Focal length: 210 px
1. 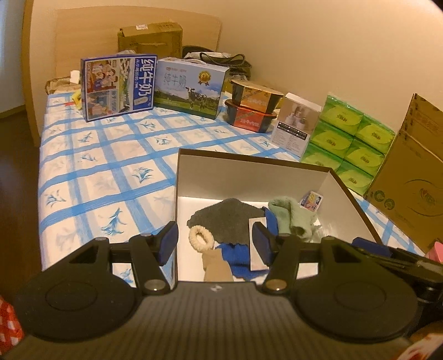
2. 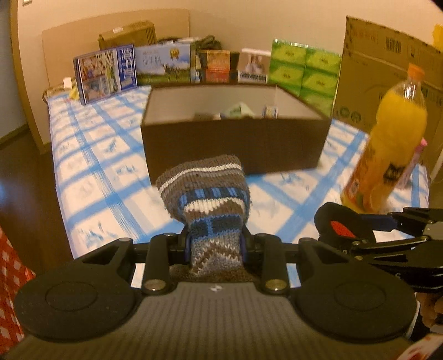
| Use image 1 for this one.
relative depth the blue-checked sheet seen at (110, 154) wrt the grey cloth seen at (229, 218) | 12.6 centimetres |
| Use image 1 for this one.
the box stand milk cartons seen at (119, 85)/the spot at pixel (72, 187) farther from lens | the box stand milk cartons seen at (119, 85) |
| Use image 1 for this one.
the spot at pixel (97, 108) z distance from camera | 60.5 centimetres |
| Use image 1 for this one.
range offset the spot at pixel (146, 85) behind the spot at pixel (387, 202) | 19.0 centimetres |
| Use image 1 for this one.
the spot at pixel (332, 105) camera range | 53.5 centimetres |
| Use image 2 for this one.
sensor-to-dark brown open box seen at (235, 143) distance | 32.9 centimetres |
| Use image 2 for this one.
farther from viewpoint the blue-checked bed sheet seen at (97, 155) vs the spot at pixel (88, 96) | the spot at pixel (88, 96) |
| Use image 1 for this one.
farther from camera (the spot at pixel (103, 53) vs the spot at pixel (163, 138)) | the spot at pixel (103, 53) |
